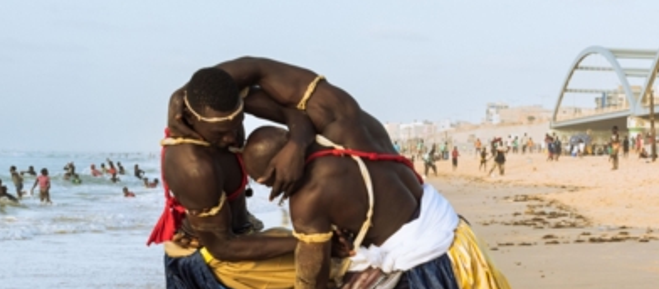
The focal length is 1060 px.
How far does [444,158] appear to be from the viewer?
7553cm

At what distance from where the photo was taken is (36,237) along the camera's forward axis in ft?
51.5

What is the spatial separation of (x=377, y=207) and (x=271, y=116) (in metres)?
0.49

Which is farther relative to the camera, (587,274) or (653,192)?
(653,192)

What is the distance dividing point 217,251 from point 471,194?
24.3 metres

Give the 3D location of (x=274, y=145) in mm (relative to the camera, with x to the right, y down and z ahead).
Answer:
(-184, 3, 3574)

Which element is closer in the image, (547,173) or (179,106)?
(179,106)

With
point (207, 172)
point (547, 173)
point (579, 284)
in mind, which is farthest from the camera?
point (547, 173)

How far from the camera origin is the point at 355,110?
379cm

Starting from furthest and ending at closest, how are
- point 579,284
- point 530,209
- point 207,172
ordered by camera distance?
point 530,209
point 579,284
point 207,172

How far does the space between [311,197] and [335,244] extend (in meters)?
0.27

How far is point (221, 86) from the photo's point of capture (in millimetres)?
3471

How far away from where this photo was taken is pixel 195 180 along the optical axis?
358cm

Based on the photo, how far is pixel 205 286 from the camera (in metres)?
4.02

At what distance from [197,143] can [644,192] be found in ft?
57.1

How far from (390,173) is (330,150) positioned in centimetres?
25

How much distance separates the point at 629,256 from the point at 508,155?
59068 mm

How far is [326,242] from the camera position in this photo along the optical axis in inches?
141

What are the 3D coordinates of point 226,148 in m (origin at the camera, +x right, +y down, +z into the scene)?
(-0.36, 0.01, 3.72)

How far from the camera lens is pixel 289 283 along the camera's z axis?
12.9 ft

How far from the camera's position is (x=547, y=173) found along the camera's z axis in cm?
3723

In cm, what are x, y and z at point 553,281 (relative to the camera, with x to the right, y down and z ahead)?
(171, 105, 820)

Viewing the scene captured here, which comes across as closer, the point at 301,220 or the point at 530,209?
the point at 301,220
